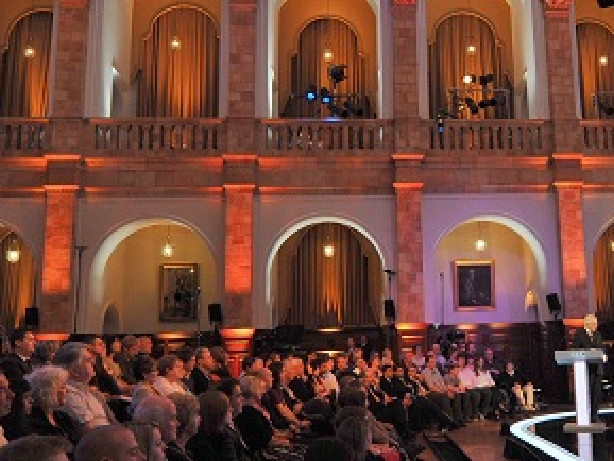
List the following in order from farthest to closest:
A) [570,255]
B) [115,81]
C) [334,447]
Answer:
[115,81]
[570,255]
[334,447]

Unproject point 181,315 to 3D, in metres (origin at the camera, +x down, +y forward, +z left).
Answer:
(1.71, 16.30, 2.41)

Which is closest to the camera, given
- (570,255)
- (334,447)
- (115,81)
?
(334,447)

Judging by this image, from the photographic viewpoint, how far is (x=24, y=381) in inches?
207

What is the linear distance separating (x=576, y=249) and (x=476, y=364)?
2.74 metres

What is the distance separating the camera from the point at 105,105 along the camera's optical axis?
14.6 metres

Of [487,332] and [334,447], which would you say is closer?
[334,447]

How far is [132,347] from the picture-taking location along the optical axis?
32.2 ft

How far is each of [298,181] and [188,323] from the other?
427 cm

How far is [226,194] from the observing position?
1371cm

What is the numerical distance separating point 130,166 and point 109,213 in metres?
0.87

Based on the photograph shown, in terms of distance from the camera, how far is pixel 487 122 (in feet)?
45.7

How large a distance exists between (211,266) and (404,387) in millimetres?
6822

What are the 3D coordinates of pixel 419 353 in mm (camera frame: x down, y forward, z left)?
(2085, 13042, -1950)

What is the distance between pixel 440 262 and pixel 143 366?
32.6ft

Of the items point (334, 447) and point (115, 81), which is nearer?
point (334, 447)

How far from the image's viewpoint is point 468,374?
40.0 feet

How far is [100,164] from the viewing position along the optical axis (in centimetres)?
1397

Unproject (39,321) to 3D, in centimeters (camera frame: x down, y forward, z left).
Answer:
(146, 1331, 416)

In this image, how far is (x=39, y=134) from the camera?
1424 cm

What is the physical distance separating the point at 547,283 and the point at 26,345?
29.2 feet

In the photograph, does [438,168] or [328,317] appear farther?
[328,317]

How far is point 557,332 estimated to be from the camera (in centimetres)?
1319
